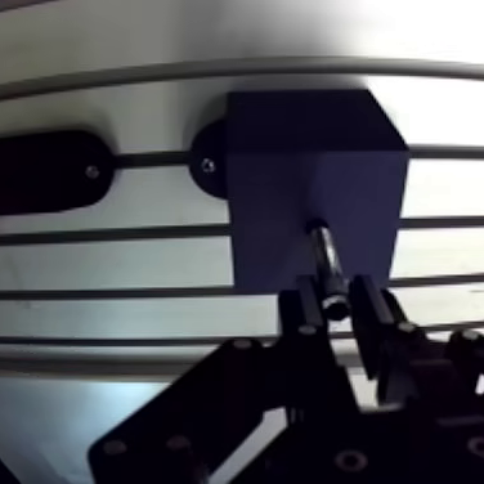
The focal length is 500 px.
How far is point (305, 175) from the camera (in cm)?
19.5
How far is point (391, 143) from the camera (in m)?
0.19
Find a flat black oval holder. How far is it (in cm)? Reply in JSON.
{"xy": [30, 171], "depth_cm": 25.4}
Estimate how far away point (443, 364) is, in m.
0.11
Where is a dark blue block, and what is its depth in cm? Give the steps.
Position in the image: (312, 193)
Endpoints: (225, 192), (404, 189)
Span in pixels = √((404 − 225)² + (192 − 189)²) = 179 px
Actual span ≈ 7.5 cm
Distance from the camera = focal length × actual span / span in pixels = 500 × 7.5 / 179 = 20.9 cm
